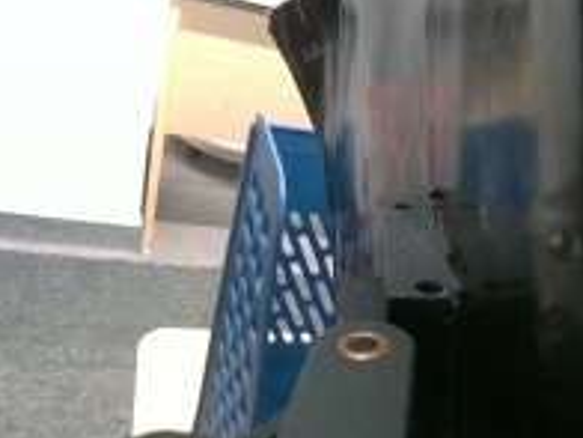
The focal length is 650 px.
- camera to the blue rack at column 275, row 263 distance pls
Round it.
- 25 centimetres
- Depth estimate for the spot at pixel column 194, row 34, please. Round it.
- 152 centimetres
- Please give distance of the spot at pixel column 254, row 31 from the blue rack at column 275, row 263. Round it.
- 135 centimetres
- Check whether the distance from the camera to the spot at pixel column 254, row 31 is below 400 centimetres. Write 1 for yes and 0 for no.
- 1
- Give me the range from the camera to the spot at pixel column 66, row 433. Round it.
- 123 centimetres
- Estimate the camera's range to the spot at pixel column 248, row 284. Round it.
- 29 centimetres
